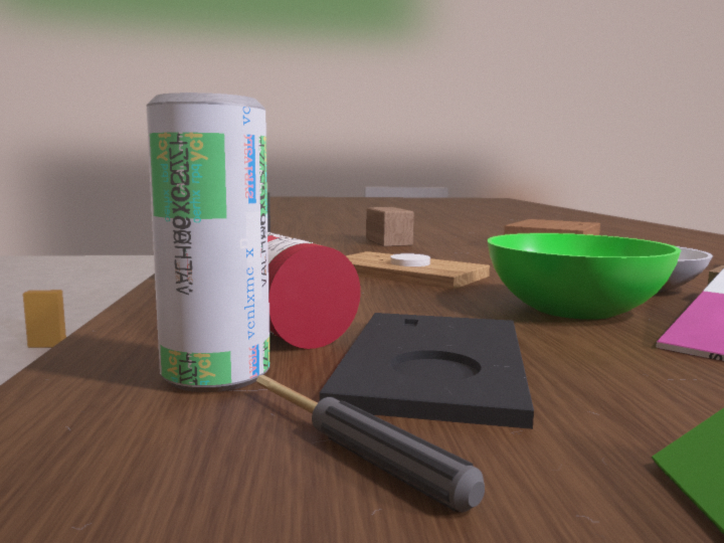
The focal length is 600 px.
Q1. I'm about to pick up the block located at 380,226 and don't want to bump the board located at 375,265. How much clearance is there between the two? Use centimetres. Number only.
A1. 12.0

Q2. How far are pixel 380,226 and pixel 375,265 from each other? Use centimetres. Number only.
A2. 22.7

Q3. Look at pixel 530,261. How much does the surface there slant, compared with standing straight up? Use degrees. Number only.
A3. 12

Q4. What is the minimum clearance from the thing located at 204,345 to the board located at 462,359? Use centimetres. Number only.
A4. 3.5

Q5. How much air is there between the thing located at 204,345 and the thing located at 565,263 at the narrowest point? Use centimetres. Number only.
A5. 18.2

